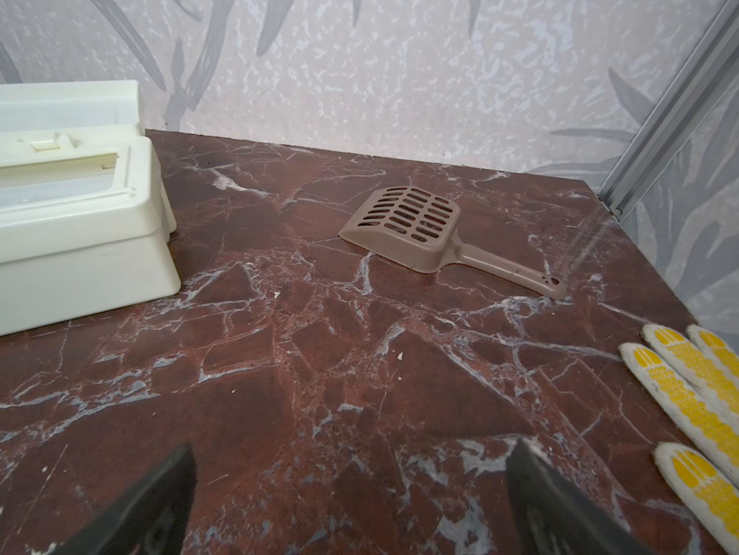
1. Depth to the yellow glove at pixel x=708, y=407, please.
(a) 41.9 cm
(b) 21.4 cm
(b)
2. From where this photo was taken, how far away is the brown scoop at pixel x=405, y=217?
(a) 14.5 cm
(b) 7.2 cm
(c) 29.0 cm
(c)
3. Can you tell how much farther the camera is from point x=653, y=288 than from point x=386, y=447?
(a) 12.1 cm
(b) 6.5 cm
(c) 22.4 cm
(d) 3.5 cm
(a)
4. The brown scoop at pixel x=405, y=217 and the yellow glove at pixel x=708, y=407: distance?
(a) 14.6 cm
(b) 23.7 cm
(b)
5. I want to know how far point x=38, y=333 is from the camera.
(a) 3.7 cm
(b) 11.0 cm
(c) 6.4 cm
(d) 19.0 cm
(d)
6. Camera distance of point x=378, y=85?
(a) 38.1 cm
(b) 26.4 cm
(a)
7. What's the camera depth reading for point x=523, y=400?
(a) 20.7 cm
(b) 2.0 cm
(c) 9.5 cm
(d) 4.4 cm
(a)
